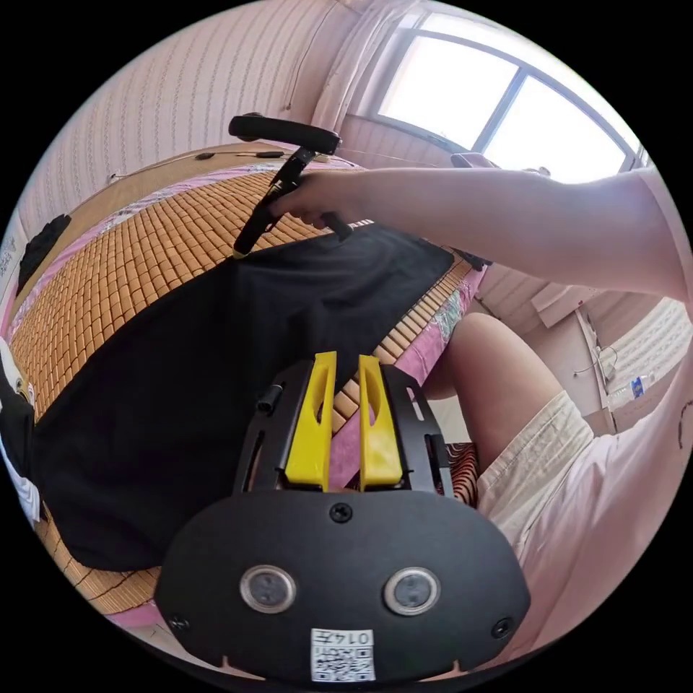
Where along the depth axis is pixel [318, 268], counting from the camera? 37.2 cm
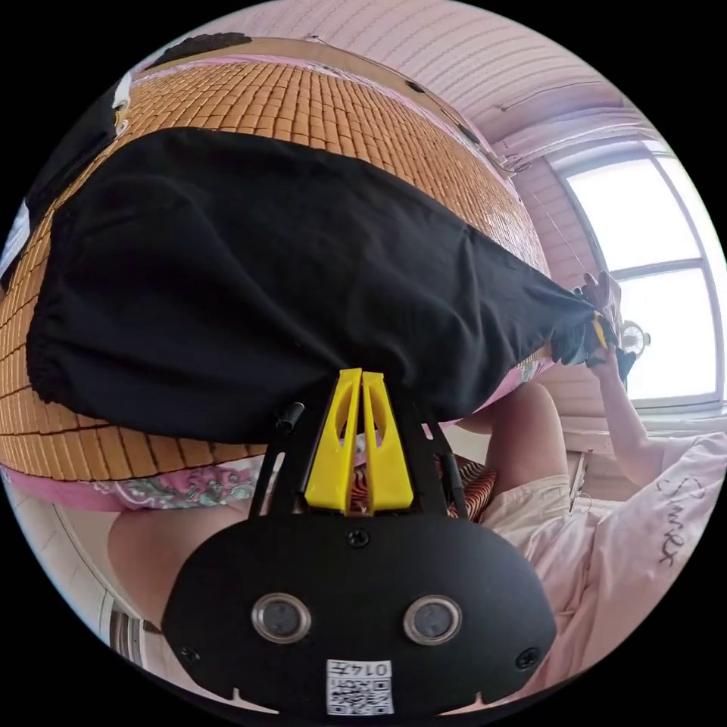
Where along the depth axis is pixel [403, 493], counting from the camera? 6.2 cm
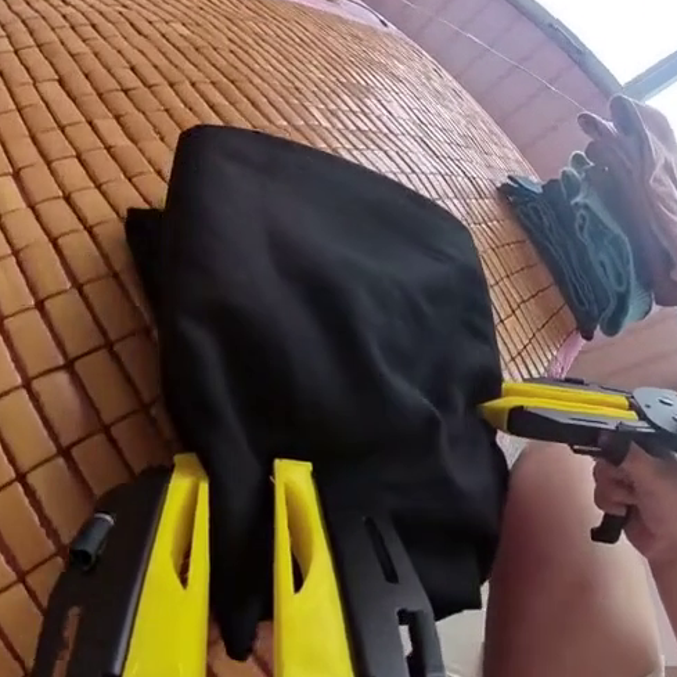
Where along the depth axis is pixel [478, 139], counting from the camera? 85.4 cm
